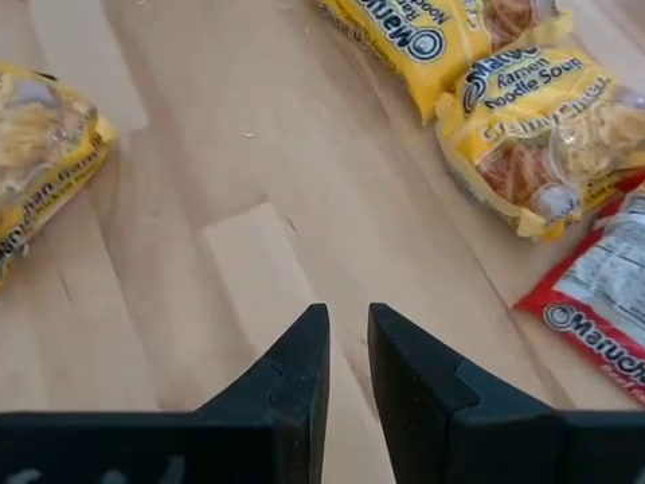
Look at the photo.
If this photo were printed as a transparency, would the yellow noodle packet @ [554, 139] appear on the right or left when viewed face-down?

left

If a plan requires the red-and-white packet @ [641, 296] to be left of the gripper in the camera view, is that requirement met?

no

